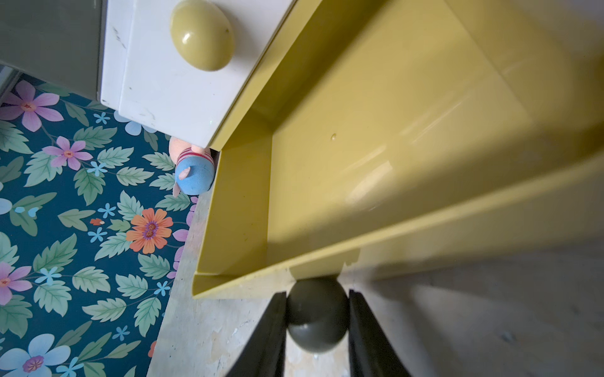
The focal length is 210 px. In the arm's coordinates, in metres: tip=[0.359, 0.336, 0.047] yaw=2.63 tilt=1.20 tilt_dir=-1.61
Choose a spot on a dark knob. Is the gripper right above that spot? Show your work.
Dark knob: pixel (316, 318)
Going straight down, the gripper lands at: (313, 303)
Offset right in the picture: about 0.011 m
Offset up in the picture: about -0.005 m
Picture right, in the arm's axes = (cos(yaw), sin(yaw)) = (cos(2.63), sin(2.63)) = (-0.872, 0.490)
Picture up, in the arm's axes = (-sin(yaw), cos(yaw)) = (-0.490, -0.872)
Move = offset right * picture right + offset up * picture up = 0.011 * (-0.872, 0.490) + (-0.005) * (-0.490, -0.872) = (-0.007, 0.010) m
Target = tip + move = (0.359, 0.336) + (-0.007, 0.010) = (0.352, 0.346) m
Length of the move = sqrt((-0.007)^2 + 0.010^2) = 0.012 m
Lined up (within 0.02 m)? 0.012 < 0.02, so yes
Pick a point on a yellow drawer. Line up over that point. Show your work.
Yellow drawer: pixel (241, 202)
Going straight down, the gripper lands at: (313, 303)
Offset right in the picture: about -0.091 m
Offset up in the picture: about 0.076 m
Picture right, in the arm's axes = (cos(yaw), sin(yaw)) = (cos(2.63), sin(2.63)) = (-0.872, 0.490)
Picture up, in the arm's axes = (-sin(yaw), cos(yaw)) = (-0.490, -0.872)
Move = offset right * picture right + offset up * picture up = -0.091 * (-0.872, 0.490) + 0.076 * (-0.490, -0.872) = (0.042, -0.111) m
Target = tip + move = (0.359, 0.336) + (0.042, -0.111) = (0.401, 0.225) m
Length of the move = sqrt(0.042^2 + (-0.111)^2) = 0.119 m
Already lined up (within 0.02 m)? 0.119 >= 0.02, so no
